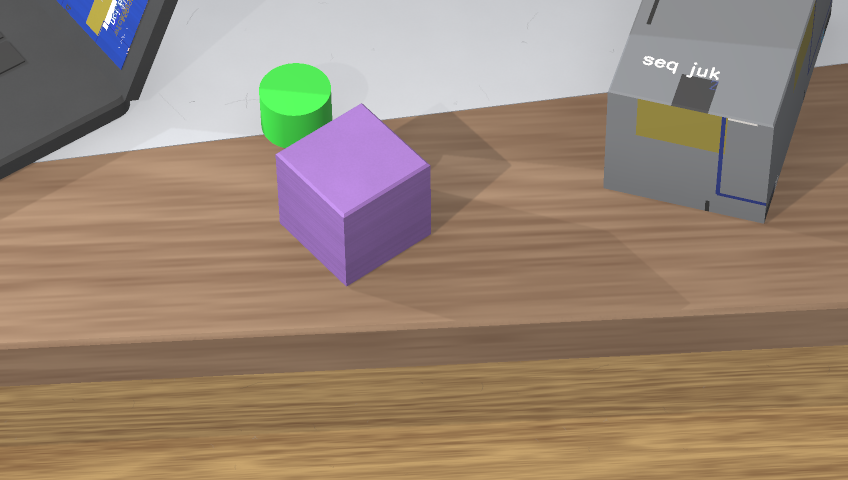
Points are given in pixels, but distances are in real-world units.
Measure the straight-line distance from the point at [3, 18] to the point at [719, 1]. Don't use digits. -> Thirty-three centimetres
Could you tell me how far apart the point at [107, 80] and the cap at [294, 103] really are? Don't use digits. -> Nine centimetres
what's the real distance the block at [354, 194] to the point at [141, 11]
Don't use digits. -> Fifteen centimetres
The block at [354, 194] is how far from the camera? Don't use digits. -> One hundred forty-five centimetres
